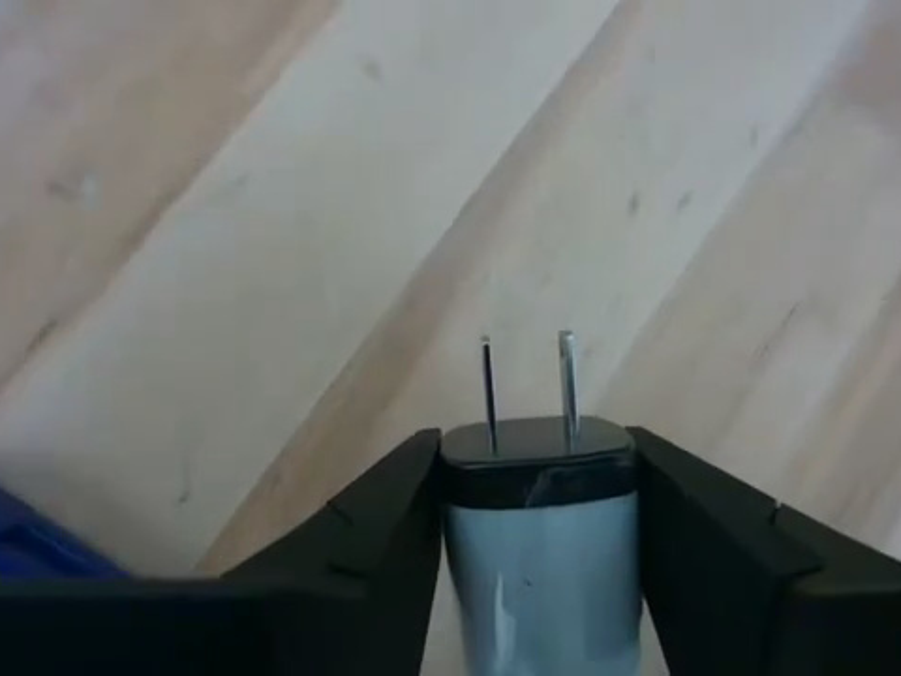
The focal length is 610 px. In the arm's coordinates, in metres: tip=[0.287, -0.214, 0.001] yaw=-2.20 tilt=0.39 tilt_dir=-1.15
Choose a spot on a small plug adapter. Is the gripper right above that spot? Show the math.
Small plug adapter: pixel (541, 547)
Going straight down, the gripper lands at: (536, 449)
Offset right in the image ≈ -0.007 m
Offset up in the image ≈ -0.009 m
Image right, in the arm's axes = (cos(yaw), sin(yaw)) = (cos(-2.20), sin(-2.20)) = (-0.589, -0.808)
Image up, in the arm's axes = (-sin(yaw), cos(yaw)) = (0.808, -0.589)
Move = offset right · image right + offset up · image up = -0.007 · (-0.589, -0.808) + (-0.009) · (0.808, -0.589) = (-0.003, 0.011) m
Target = tip + move = (0.287, -0.214) + (-0.003, 0.011) = (0.284, -0.203) m
Distance to move = √((-0.003)² + 0.011²) = 0.011 m
Lined up (within 0.02 m)? 0.011 < 0.02, so yes
